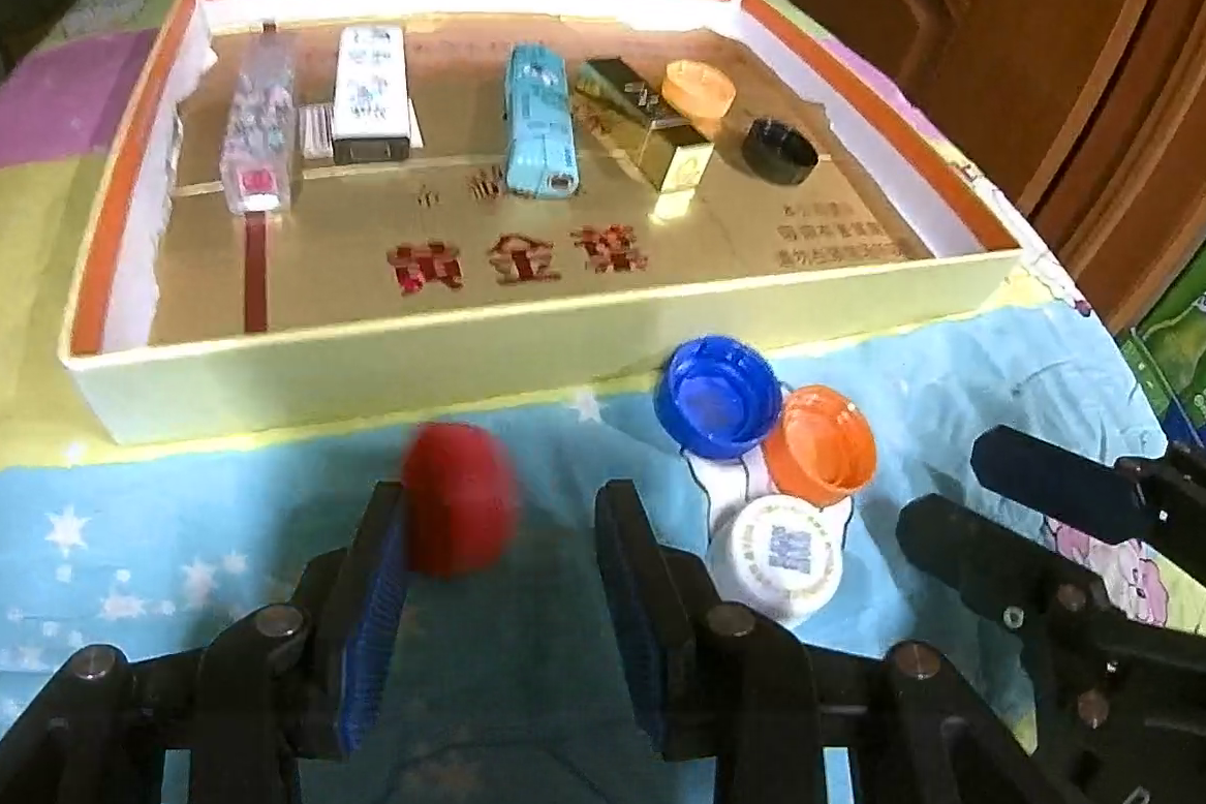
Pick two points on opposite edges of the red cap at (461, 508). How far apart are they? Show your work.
True size ≈ 3.1 cm
Edge pixels: (454, 422), (467, 574)
Apparent size = √((467 − 454)² + (574 − 422)²) = 153 px
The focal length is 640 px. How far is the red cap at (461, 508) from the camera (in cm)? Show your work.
Distance from the camera = focal length × true size / apparent size = 640 × 3.1 / 153 = 13.0 cm
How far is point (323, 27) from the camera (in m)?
0.267
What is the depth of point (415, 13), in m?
0.283
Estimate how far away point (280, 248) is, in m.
0.170
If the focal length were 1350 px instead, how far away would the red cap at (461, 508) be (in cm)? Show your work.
Distance from the camera = focal length × true size / apparent size = 1350 × 3.1 / 153 = 27.4 cm
